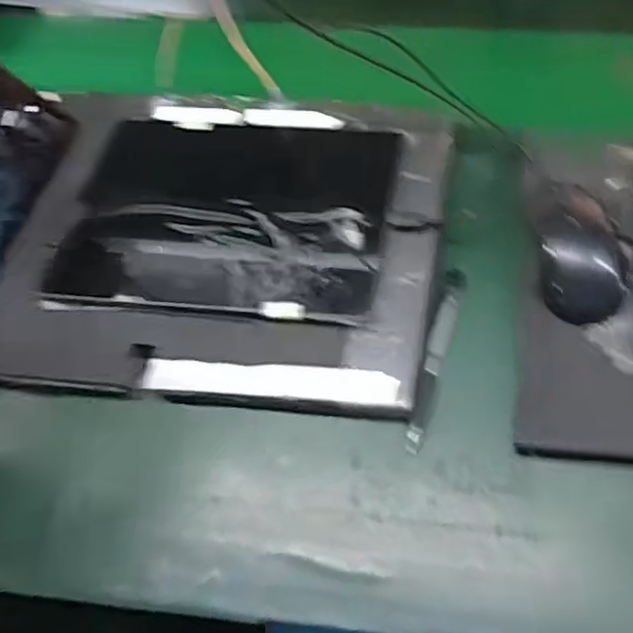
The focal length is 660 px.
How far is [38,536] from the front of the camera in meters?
0.50

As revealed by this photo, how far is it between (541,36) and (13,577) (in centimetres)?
70.7

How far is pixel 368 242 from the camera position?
1.609ft

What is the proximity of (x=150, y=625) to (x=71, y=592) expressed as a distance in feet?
0.35

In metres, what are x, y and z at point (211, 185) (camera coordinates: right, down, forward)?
(-0.096, -0.129, 0.652)

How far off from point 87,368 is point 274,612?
20.7 centimetres

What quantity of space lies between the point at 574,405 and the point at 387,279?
0.16 meters

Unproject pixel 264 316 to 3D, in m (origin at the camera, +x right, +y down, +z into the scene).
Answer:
(-0.032, -0.004, 0.486)

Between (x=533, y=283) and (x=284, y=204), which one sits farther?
(x=284, y=204)

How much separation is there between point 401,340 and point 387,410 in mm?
47

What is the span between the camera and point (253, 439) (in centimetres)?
48.9

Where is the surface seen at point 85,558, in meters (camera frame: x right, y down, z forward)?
(-0.136, 0.144, 0.492)

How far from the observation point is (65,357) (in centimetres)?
52.4

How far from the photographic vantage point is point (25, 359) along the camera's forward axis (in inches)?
20.89

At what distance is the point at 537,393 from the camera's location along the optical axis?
444mm

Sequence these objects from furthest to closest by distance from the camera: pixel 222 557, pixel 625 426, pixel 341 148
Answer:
pixel 341 148 → pixel 222 557 → pixel 625 426

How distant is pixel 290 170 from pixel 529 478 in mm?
391

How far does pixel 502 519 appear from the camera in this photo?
0.43 metres

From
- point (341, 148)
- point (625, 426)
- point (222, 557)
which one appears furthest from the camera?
point (341, 148)

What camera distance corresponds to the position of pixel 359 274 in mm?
484

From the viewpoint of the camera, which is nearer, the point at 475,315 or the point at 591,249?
the point at 591,249

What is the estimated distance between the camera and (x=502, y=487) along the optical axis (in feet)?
1.45

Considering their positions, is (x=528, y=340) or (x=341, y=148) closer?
(x=528, y=340)
